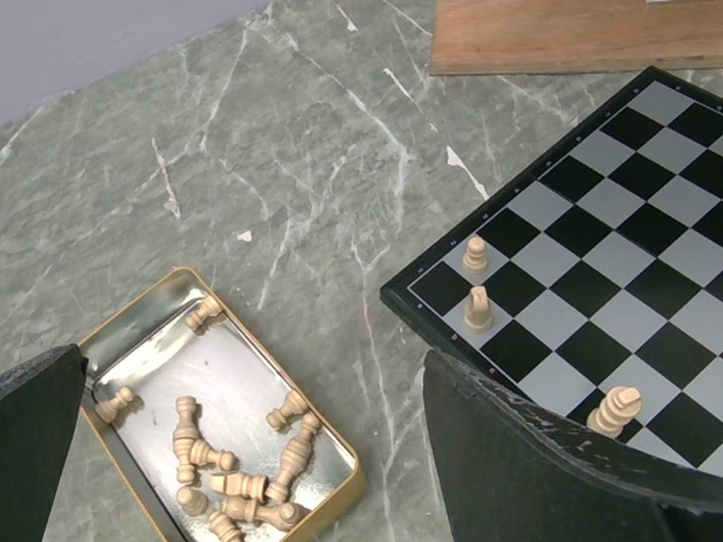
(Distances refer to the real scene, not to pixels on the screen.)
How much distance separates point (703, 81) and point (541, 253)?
0.700 ft

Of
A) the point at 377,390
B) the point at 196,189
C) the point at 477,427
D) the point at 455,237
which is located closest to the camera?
the point at 477,427

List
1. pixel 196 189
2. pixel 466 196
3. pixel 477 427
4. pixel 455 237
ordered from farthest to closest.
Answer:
pixel 196 189 → pixel 466 196 → pixel 455 237 → pixel 477 427

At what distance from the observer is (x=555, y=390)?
0.37 metres

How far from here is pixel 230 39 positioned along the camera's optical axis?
599 millimetres

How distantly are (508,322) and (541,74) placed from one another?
0.24m

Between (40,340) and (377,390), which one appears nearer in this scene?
(377,390)

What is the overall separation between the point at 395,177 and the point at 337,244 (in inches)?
2.98

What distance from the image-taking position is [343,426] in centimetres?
38.8

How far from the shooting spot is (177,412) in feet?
1.31

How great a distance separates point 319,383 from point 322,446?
0.145ft

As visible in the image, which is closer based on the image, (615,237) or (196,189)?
(615,237)

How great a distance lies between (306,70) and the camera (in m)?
0.56

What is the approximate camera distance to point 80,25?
21.62 inches

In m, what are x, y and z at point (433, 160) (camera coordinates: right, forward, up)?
(0.056, 0.492, 0.088)

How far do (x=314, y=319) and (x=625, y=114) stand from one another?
27.8 centimetres

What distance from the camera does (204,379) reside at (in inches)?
16.22

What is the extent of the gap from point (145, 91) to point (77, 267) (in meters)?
0.21

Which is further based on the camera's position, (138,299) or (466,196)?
(466,196)

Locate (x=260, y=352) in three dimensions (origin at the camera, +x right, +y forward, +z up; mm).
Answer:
(-71, 405, -57)

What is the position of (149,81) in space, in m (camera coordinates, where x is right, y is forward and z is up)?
(-0.215, 0.582, 0.193)

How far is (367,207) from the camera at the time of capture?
47.6cm

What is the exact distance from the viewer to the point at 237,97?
0.56 metres
